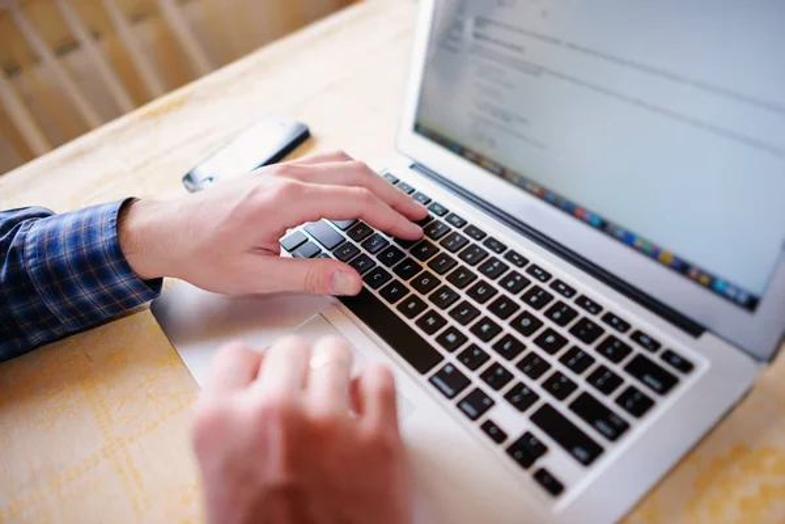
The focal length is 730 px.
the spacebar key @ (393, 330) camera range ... 455 mm
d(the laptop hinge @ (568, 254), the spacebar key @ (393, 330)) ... 124 mm
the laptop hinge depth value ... 474 mm
